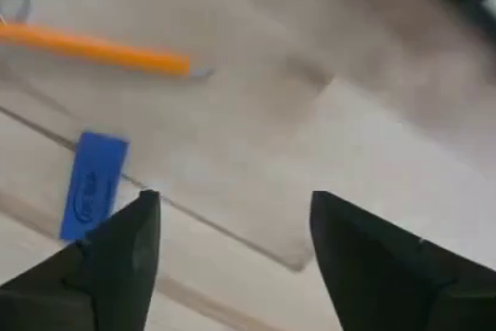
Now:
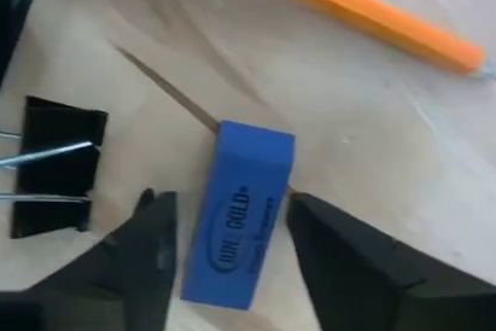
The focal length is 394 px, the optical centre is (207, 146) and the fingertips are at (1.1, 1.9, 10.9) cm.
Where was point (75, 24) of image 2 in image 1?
out of view
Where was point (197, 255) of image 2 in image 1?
[69, 215]
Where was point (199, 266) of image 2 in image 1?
[70, 220]
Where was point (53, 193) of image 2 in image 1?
out of view
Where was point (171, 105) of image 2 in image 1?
[18, 125]
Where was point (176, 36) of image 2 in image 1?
[10, 85]
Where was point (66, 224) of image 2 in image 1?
out of view
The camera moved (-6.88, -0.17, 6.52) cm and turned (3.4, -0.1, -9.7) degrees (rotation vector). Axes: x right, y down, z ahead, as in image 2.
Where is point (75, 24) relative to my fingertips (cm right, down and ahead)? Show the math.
In image 1: out of view, so can't triangulate
Depth by eye: about 9.5 cm
Right of the camera = (x - centre x) * depth / focal length = (75 - 207) * 9.5 / 394 = -3.2 cm
Down from the camera = (y - centre y) * depth / focal length = (24 - 146) * 9.5 / 394 = -2.9 cm
From the fingertips = (right, down, depth) - fingertips = (-3.2, -2.9, 9.5) - (1.1, 1.9, 10.9) = (-4.3, -4.8, -1.4) cm
Between the fingers? no
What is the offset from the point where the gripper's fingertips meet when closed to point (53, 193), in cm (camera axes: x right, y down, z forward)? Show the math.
In image 1: out of view, so can't triangulate
Depth by eye: about 10.0 cm
Right of the camera = (x - centre x) * depth / focal length = (53 - 207) * 10.0 / 394 = -3.9 cm
Down from the camera = (y - centre y) * depth / focal length = (193 - 146) * 10.0 / 394 = 1.2 cm
From the fingertips = (right, down, depth) - fingertips = (-3.9, 1.2, 10.0) - (1.1, 1.9, 10.9) = (-5.0, -0.7, -0.9) cm
Between the fingers? maybe
